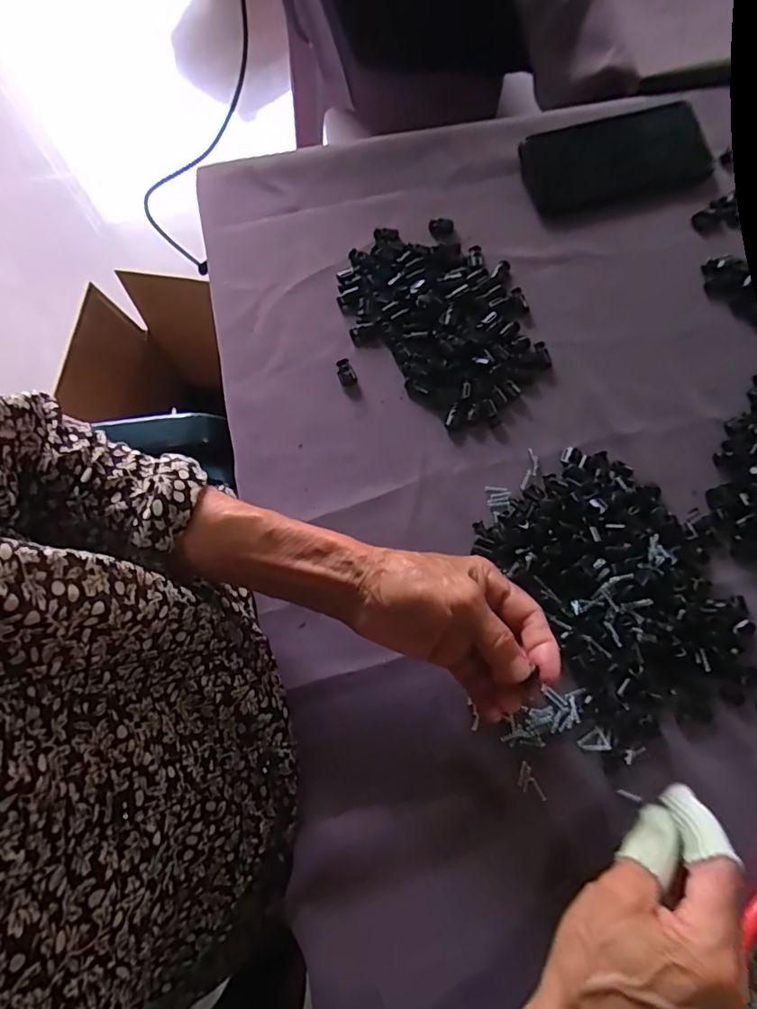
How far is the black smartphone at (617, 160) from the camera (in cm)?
46.5
